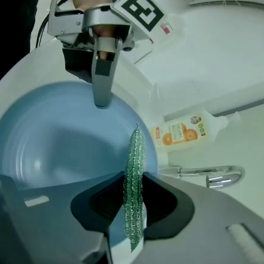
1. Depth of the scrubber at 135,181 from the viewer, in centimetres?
9.0 cm
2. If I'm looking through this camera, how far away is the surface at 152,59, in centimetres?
72.8 cm
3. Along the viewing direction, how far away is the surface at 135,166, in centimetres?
9.7 cm
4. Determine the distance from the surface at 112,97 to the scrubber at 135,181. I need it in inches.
5.2 in
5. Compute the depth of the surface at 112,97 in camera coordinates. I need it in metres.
0.148 m
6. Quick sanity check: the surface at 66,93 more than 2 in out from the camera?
yes
